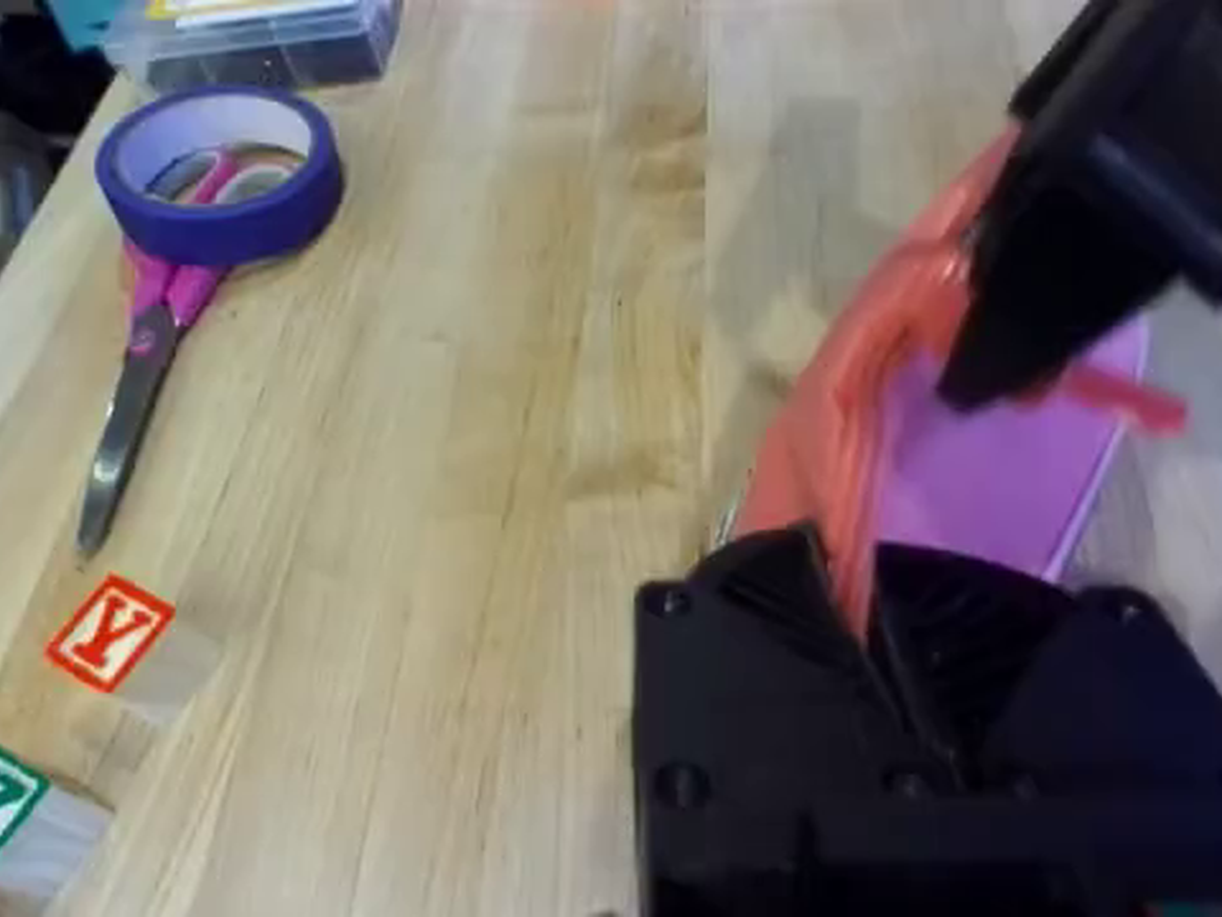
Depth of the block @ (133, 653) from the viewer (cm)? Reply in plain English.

The block @ (133, 653) appears at a camera distance of 26.8 cm.

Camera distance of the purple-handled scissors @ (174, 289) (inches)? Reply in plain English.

The estimated depth of the purple-handled scissors @ (174, 289) from the camera is 15.0 in.

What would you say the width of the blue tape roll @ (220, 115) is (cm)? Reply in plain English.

The physical width of the blue tape roll @ (220, 115) comes out to 9.2 cm.

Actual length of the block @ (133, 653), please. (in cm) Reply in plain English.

A ruler laid along the block @ (133, 653) would read about 4.1 cm.

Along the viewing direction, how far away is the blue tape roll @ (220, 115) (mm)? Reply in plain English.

In this image, the depth of the blue tape roll @ (220, 115) is roughly 421 mm.

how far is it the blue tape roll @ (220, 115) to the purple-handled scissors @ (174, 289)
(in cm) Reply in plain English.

The segment joining the blue tape roll @ (220, 115) and the purple-handled scissors @ (174, 289) has a length of 9.5 cm.

